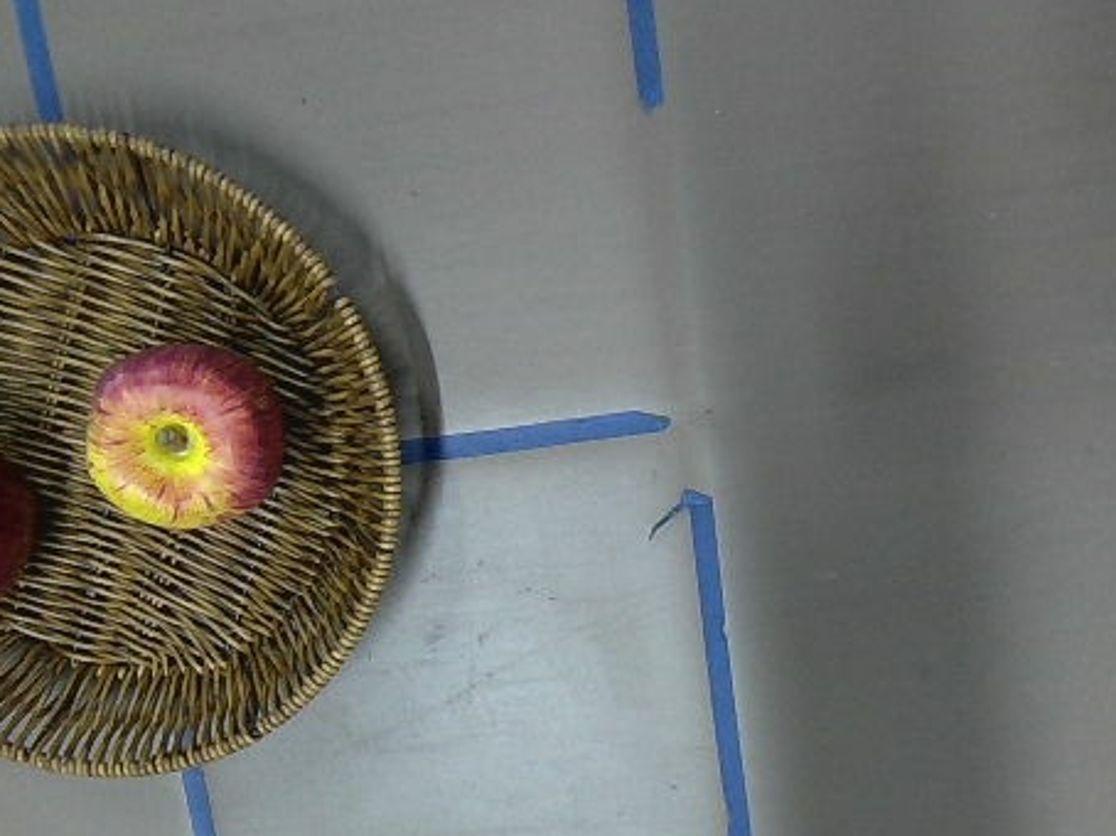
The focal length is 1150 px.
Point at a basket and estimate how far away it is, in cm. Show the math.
Pixel: (43, 254)
Opposite edges: (135, 138), (135, 773)
Size in pixels = 773 − 138 = 635 px
Actual size ≈ 25.0 cm
Depth = focal length × actual size / size in pixels = 1150 × 25.0 / 635 = 45.3 cm
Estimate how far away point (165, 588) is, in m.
0.490
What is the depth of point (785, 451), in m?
0.477
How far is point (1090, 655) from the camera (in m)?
0.492
